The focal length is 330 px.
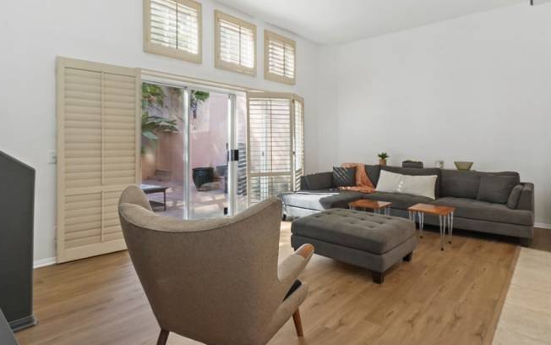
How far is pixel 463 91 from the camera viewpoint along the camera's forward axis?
196 inches

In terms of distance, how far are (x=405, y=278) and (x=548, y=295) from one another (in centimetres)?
105

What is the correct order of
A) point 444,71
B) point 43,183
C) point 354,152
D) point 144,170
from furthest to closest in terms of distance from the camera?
point 354,152 > point 444,71 > point 144,170 > point 43,183

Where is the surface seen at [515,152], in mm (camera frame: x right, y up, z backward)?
(3453, 288, -4546)

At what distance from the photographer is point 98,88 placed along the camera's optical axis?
3.53 metres

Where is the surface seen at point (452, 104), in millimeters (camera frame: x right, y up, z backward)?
(2866, 1102, -5115)

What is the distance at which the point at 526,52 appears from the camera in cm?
437

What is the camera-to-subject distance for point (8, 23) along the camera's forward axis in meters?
3.02

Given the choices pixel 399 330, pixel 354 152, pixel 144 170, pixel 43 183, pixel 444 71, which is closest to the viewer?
pixel 399 330

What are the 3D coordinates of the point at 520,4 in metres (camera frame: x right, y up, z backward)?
(3.48, 2.38, -4.38)

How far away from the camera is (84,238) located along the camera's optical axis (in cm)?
351

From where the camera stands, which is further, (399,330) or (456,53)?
(456,53)

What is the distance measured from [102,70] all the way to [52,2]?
0.73 meters

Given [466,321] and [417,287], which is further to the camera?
[417,287]

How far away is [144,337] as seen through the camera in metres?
2.12

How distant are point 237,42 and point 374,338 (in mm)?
4372

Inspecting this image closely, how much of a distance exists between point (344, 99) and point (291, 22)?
1.92 meters

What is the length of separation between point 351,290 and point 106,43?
3.54m

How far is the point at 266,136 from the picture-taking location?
5280mm

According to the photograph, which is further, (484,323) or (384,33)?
(384,33)

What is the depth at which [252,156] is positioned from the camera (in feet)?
17.0

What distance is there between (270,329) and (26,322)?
1.74 m

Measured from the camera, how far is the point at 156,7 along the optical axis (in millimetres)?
3976
